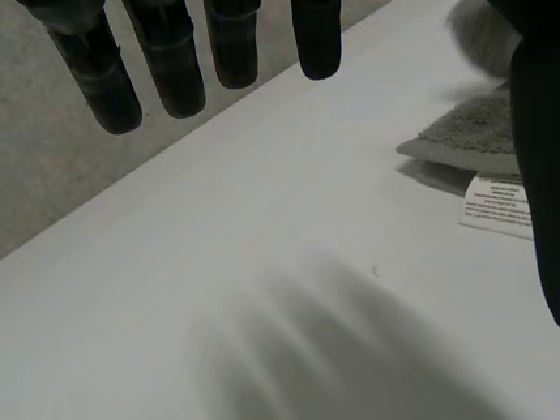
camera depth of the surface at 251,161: 53.1 centimetres
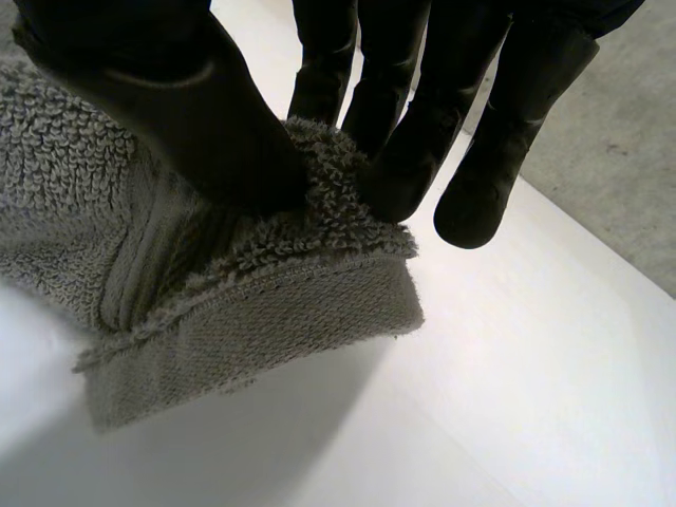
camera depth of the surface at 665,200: 56.8 centimetres
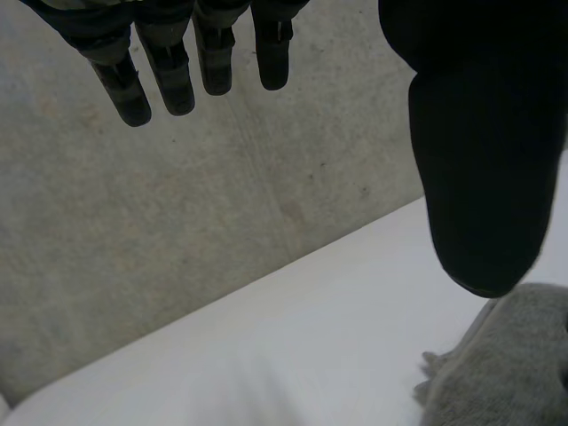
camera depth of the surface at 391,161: 81.3 centimetres
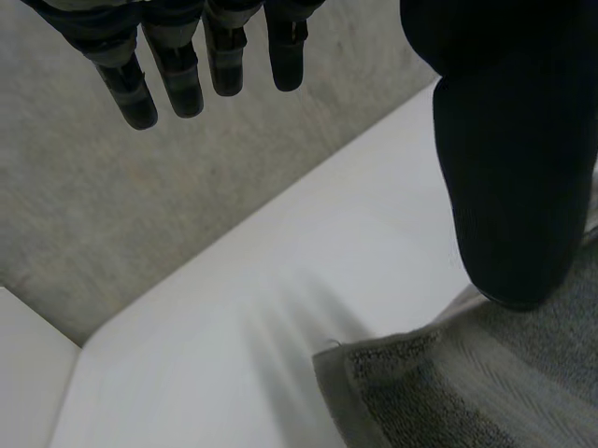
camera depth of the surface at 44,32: 49.2 centimetres
